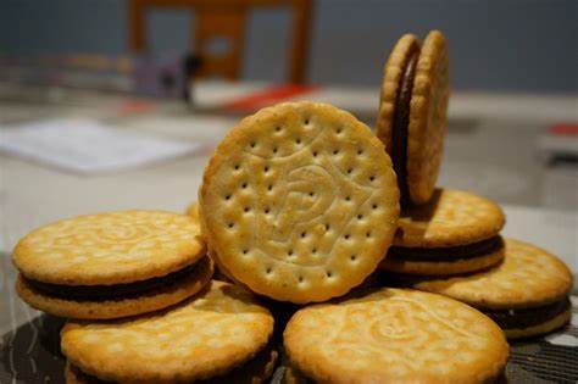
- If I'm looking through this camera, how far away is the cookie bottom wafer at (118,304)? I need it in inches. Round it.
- Depth: 12 inches.
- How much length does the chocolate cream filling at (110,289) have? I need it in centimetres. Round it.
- Probably 6 centimetres.
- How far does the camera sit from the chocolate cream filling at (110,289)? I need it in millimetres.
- 311 millimetres.
